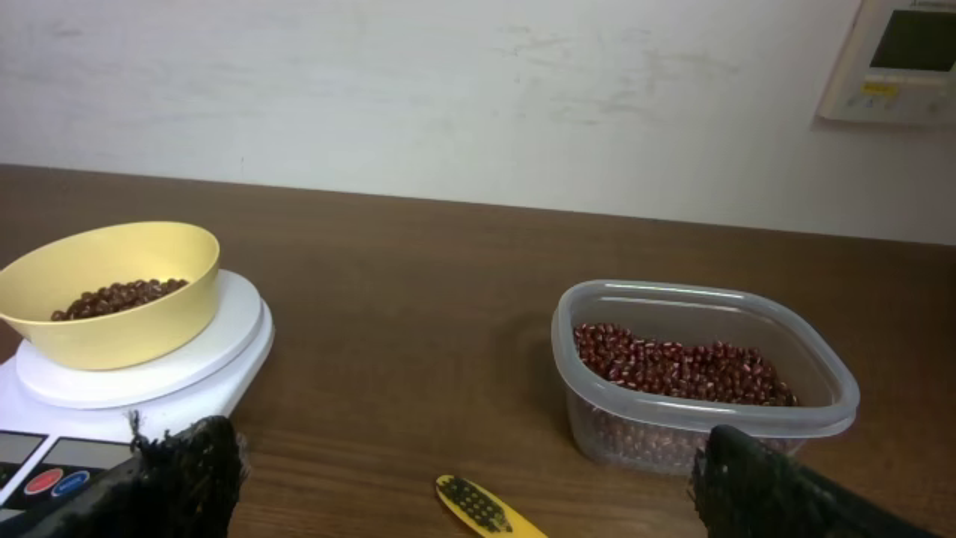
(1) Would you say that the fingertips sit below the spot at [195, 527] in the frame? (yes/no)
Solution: No.
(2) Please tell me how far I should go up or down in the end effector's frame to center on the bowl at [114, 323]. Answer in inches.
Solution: down by 2.5
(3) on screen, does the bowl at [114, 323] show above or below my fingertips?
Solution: Above.
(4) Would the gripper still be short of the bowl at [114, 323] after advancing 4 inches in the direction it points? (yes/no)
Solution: Yes.
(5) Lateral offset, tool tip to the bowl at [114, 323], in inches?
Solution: left by 7.7
